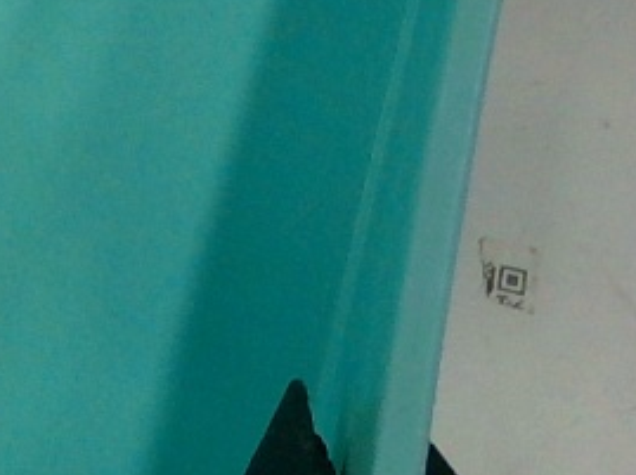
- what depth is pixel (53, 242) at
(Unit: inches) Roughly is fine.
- Roughly 7 inches from the viewpoint.
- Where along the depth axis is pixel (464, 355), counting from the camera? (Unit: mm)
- 271 millimetres, roughly.
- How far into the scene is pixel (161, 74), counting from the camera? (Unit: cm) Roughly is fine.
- That's 18 centimetres.
